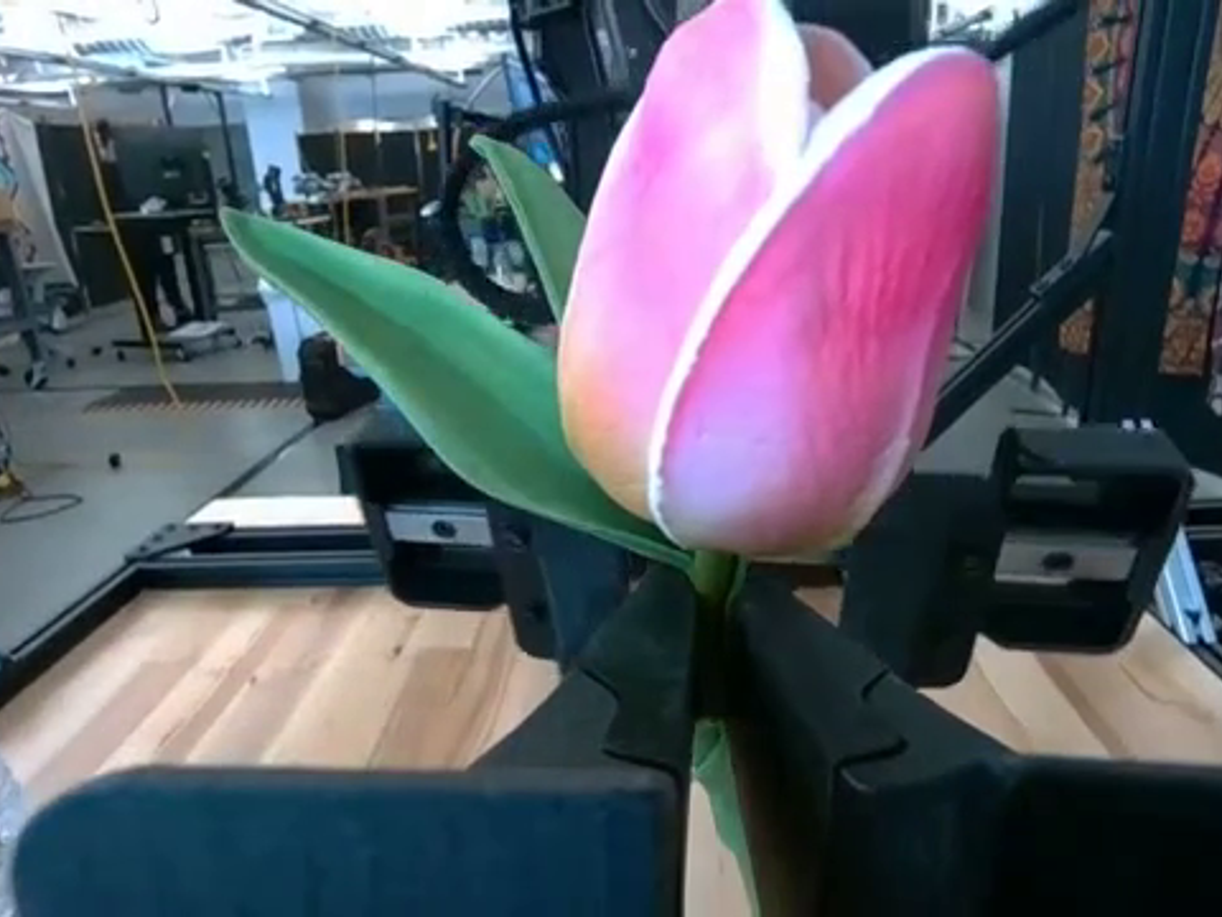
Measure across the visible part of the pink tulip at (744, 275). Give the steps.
Real size ≈ 4.1 cm
Edge pixels: (587, 233), (951, 332)
Size in pixels = √((951 − 587)² + (332 − 233)²) = 377 px
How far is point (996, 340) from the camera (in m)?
0.566
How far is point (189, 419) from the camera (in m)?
4.188
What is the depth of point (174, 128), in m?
4.571
